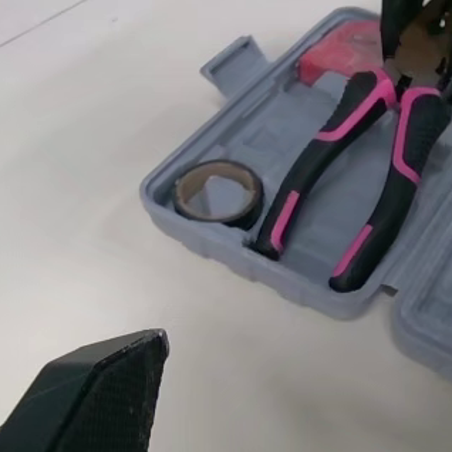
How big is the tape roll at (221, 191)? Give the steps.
Actual size ≈ 4.4 cm
Endpoints: (174, 183), (263, 199)
Apparent size = sqrt((263 - 174)^2 + (199 - 183)^2) = 90 px
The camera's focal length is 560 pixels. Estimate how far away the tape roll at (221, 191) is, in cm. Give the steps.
Distance = focal length * actual size / apparent size = 560 * 4.4 / 90 = 27.4 cm
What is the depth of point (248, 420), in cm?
21.0
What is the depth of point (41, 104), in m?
0.329
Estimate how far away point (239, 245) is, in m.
0.243
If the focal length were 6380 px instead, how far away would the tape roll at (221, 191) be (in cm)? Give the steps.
Distance = focal length * actual size / apparent size = 6380 * 4.4 / 90 = 311.9 cm
